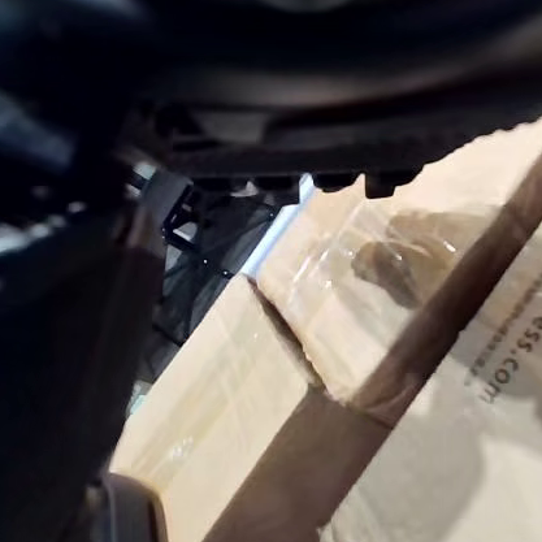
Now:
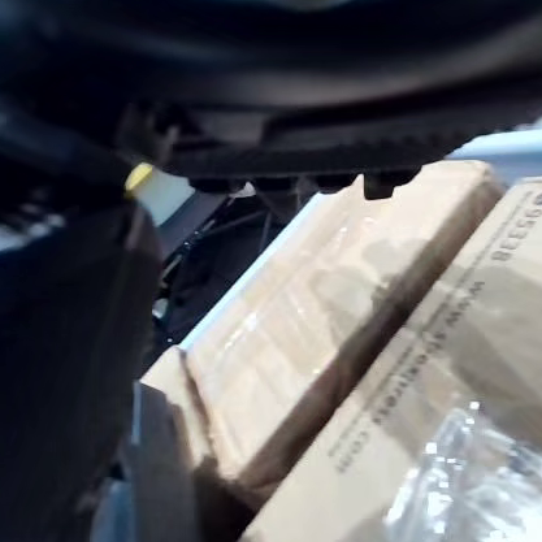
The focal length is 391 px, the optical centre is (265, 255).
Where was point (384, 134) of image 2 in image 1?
on the gripper
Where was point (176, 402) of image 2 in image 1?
[257, 328]
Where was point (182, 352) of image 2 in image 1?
[249, 278]
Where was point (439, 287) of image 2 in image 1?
out of view
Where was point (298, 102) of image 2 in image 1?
on the gripper
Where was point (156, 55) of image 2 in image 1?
on the gripper
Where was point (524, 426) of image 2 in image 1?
out of view
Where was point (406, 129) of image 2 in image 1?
on the gripper
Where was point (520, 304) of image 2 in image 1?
out of view
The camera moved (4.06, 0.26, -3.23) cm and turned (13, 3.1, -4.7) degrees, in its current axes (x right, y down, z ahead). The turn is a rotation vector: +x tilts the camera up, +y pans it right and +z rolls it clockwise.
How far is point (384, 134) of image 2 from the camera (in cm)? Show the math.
Match in image 1: it moves with the camera, so can't triangulate
Depth by eye ≈ 5.8 cm
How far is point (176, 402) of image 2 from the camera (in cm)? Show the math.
Match in image 1: (257, 328)
Lens distortion: small
Corrected for the turn = (257, 328) rotated by (-13, -3.1, 4.7) degrees = (224, 424)
Parallax in x = 224 − 176 = 48 px
Pixels from centre = 224 − 265 = -41 px
Depth = (focal length × move right − pixels from centre × move ahead) / parallax = (391 × 4.06 − (-41) × (-3.23)) / 48 = (1587.46 − 132.43) / 48 = 1455.03 / 48 = 30.3 cm
